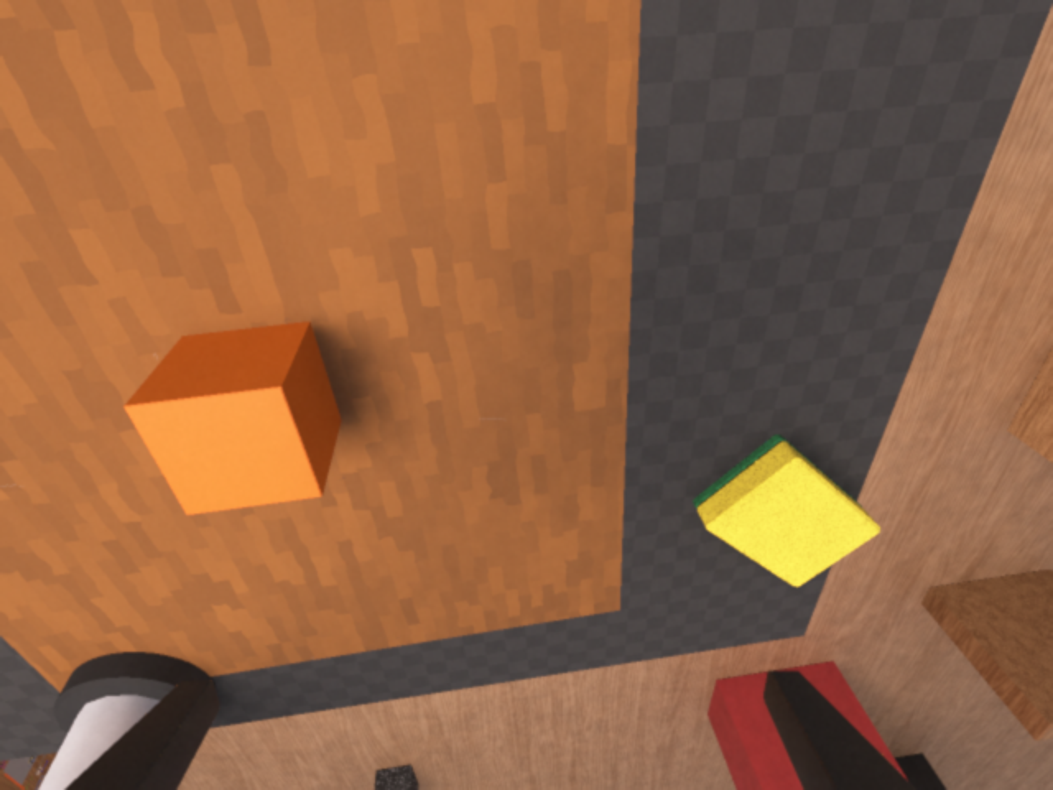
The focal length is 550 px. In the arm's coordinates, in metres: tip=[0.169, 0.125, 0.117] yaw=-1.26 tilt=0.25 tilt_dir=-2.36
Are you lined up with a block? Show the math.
Block: pixel (241, 417)
Going straight down, the gripper lands at: (462, 313)
Error right in the picture ~ -0.085 m
Error up in the picture ~ -0.010 m
Picture right, in the arm's axes = (cos(yaw), sin(yaw)) = (cos(-1.26), sin(-1.26)) = (0.306, -0.952)
Picture up, in the arm's axes = (-sin(yaw), cos(yaw)) = (0.952, 0.306)
Move = error right * picture right + error up * picture up = -0.085 * (0.306, -0.952) + (-0.010) * (0.952, 0.306) = (-0.036, 0.078) m
Target = tip + move = (0.169, 0.125) + (-0.036, 0.078) = (0.133, 0.203) m
Distance to move = sqrt((-0.036)**2 + 0.078**2) = 0.086 m
Lined up (within 0.02 m)? 0.086 >= 0.02, so no
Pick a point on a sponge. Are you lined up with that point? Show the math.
Sponge: pixel (785, 512)
Going straight down, the gripper lands at: (462, 313)
Error right in the picture ~ 0.178 m
Error up in the picture ~ -0.130 m
Picture right, in the arm's axes = (cos(yaw), sin(yaw)) = (cos(-1.26), sin(-1.26)) = (0.306, -0.952)
Picture up, in the arm's axes = (-sin(yaw), cos(yaw)) = (0.952, 0.306)
Move = error right * picture right + error up * picture up = 0.178 * (0.306, -0.952) + (-0.130) * (0.952, 0.306) = (-0.069, -0.209) m
Target = tip + move = (0.169, 0.125) + (-0.069, -0.209) = (0.100, -0.084) m
Distance to move = sqrt((-0.069)**2 + (-0.209)**2) = 0.220 m
Lined up (within 0.02 m)? 0.220 >= 0.02, so no
